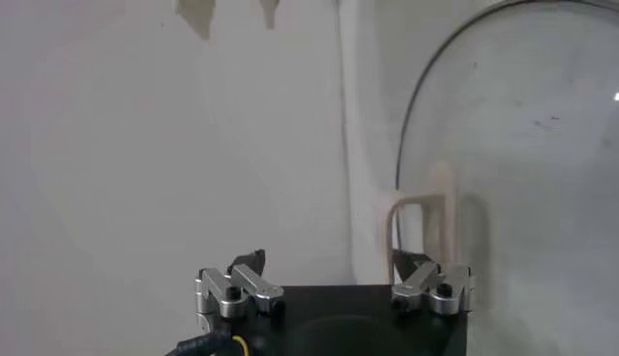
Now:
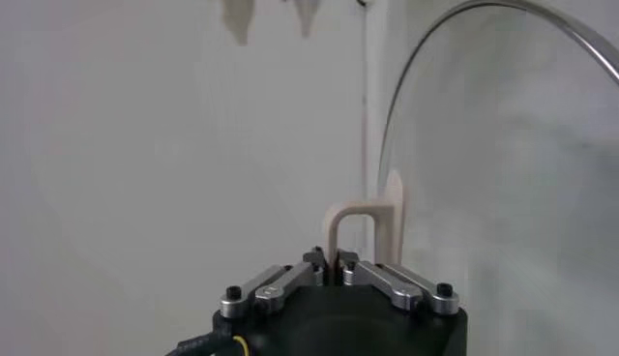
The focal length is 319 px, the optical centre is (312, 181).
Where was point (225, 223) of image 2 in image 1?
[209, 224]
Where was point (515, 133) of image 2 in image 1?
[476, 115]
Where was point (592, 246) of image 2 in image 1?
[548, 222]
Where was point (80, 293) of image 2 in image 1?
[63, 303]
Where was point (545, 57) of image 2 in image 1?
[499, 37]
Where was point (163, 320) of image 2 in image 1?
[151, 325]
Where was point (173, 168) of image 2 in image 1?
[152, 171]
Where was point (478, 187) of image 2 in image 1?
[446, 171]
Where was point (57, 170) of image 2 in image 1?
[31, 179]
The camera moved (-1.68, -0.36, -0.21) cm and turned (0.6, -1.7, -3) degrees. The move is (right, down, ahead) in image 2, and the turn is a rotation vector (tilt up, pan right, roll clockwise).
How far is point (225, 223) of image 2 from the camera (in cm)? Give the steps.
In image 1: (209, 224)
Lens distortion: small
With the camera's turn undone = (209, 224) rotated by (-0.6, 1.7, 3) degrees = (217, 222)
Shift in x = 217 − 225 = -8 px, too small to triangulate
Depth ≈ 61.7 cm
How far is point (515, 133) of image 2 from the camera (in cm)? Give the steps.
In image 1: (476, 115)
Lens distortion: small
With the camera's turn undone = (476, 115) rotated by (-0.6, 1.7, 3) degrees = (491, 126)
Shift in x = 491 − 515 = -24 px
Pixels from centre = 491 − 312 = 179 px
Depth = (focal length × move right − pixels from centre × move ahead) ÷ shift = (319 × (-1.68) − 179 × (-0.21)) ÷ (-24) = (-535.92 − (-37.59)) ÷ (-24) = -498.33 ÷ (-24) = 20.8 cm
